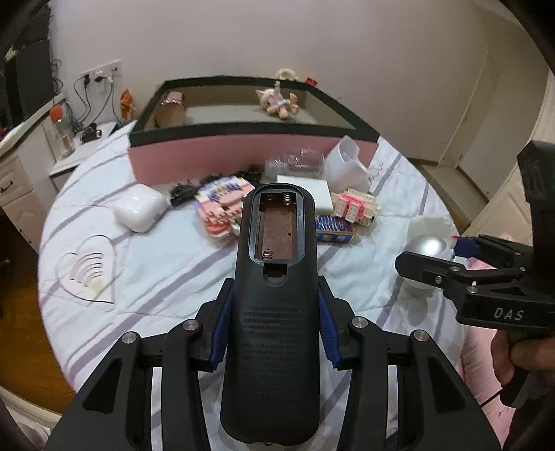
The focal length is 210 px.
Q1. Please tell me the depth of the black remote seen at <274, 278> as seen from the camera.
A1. 10.3 centimetres

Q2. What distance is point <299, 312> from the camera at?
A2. 9.0 centimetres

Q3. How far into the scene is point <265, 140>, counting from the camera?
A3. 19.3 centimetres

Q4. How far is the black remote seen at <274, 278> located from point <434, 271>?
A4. 10.2 centimetres

